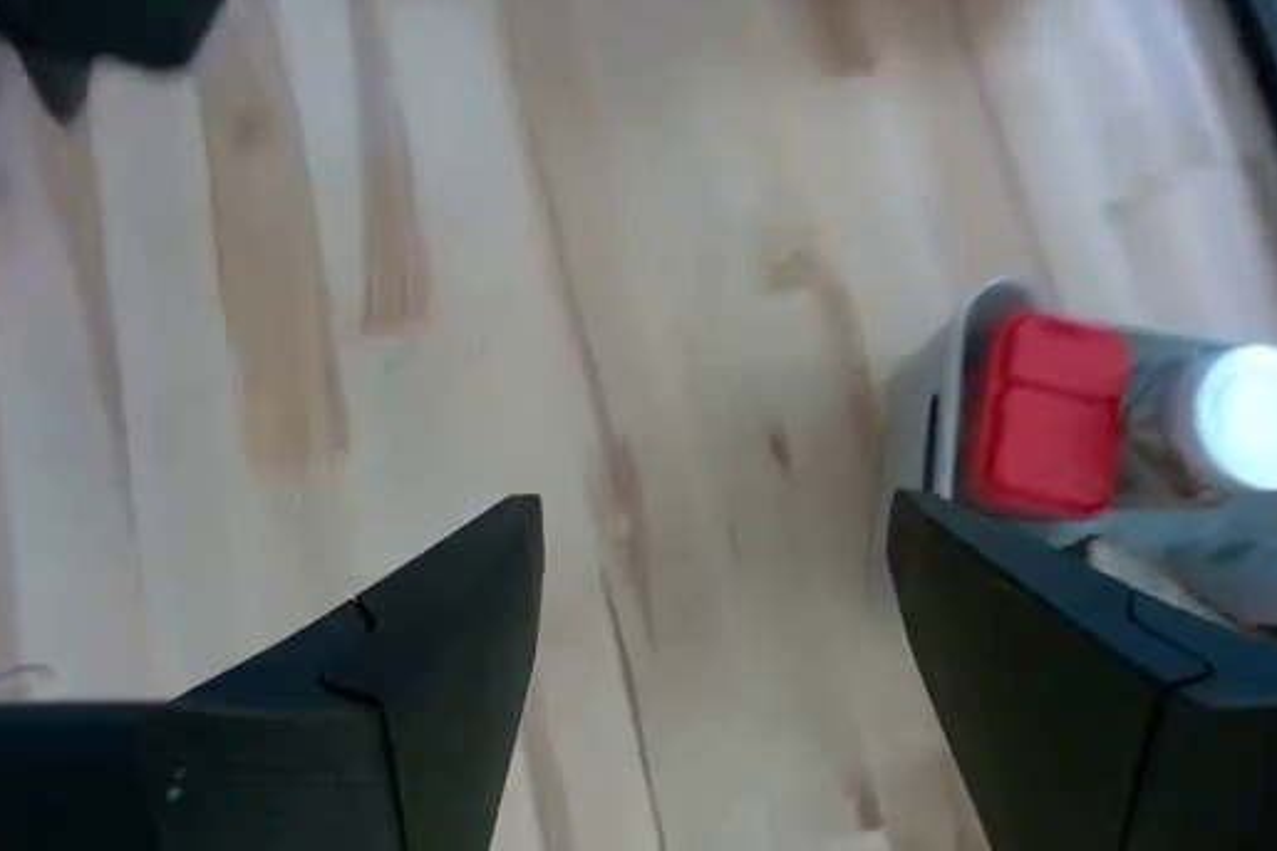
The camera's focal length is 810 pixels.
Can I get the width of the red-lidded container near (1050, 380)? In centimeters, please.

5.2 cm.

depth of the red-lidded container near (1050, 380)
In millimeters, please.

265 mm.

